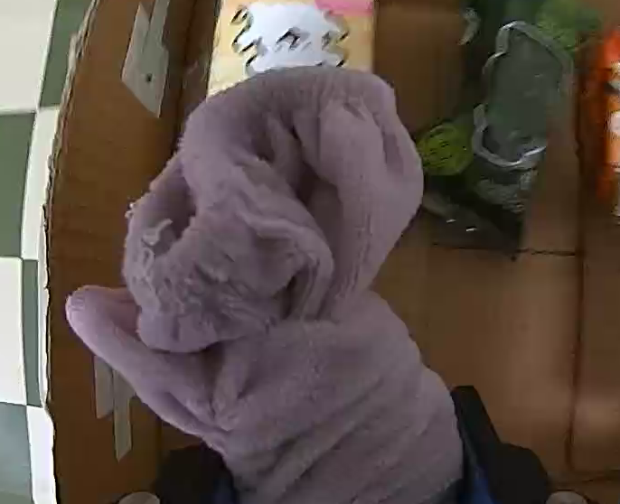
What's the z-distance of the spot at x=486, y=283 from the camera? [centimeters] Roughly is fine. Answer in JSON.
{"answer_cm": 25}
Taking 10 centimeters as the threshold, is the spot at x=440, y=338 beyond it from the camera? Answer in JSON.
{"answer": true}
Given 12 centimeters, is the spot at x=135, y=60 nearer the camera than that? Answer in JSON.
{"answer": false}
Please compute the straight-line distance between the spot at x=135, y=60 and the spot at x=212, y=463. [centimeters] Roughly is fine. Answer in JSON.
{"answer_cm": 15}
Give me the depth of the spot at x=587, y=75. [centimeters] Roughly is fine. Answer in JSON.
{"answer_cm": 24}
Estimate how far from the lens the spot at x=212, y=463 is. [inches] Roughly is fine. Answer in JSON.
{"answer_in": 3}
